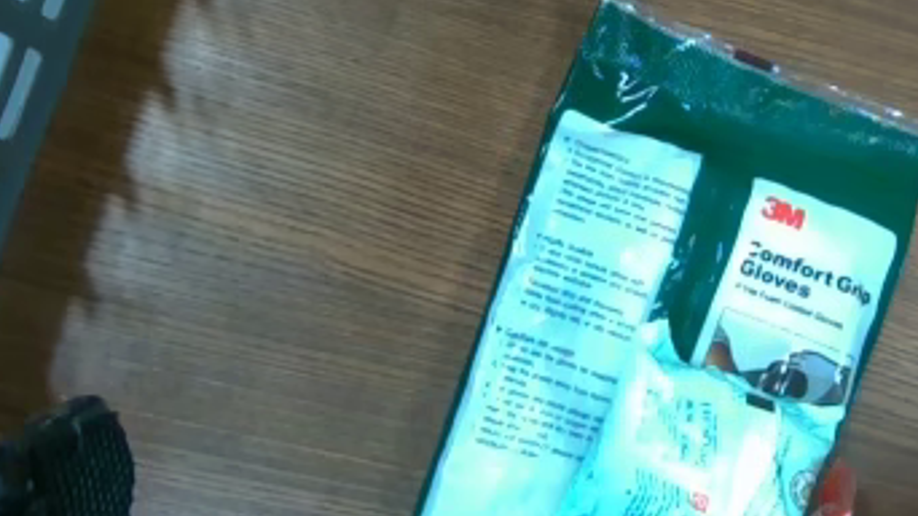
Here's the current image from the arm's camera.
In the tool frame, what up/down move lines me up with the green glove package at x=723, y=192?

down: 79 mm

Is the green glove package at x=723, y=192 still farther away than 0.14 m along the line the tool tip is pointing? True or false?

true

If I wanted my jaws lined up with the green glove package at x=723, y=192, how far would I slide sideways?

right: 48 mm

